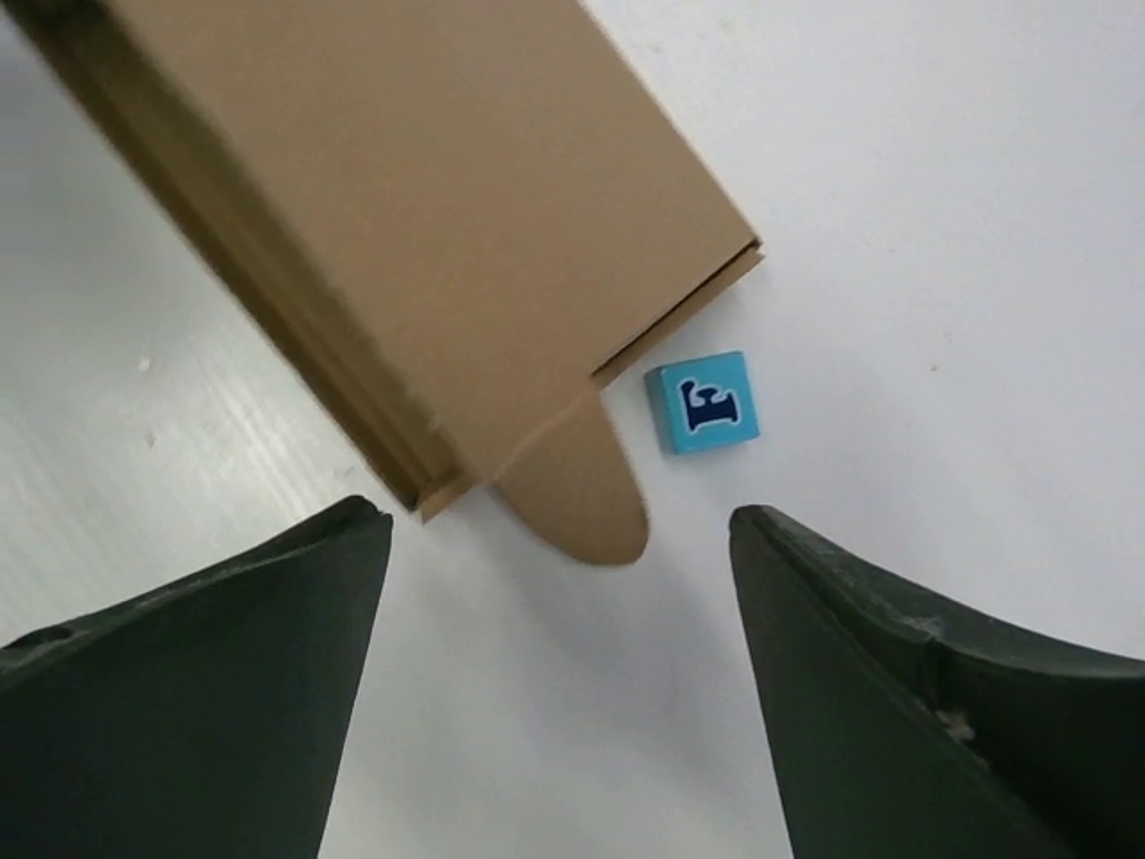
estimated width of the tiny blue cube: 31 millimeters
the tiny blue cube depth value: 222 millimeters
